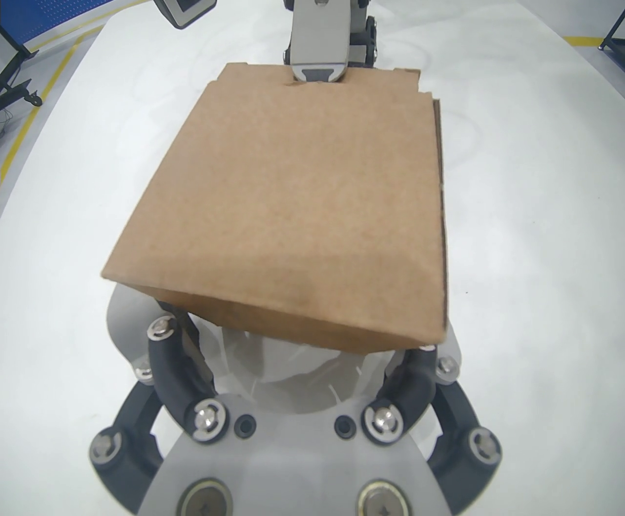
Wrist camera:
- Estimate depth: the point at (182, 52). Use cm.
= 25.2
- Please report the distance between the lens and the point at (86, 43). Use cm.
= 176.3
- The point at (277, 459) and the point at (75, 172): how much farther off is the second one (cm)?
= 14.4
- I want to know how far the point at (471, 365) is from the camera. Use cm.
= 11.2
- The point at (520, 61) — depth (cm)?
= 20.3
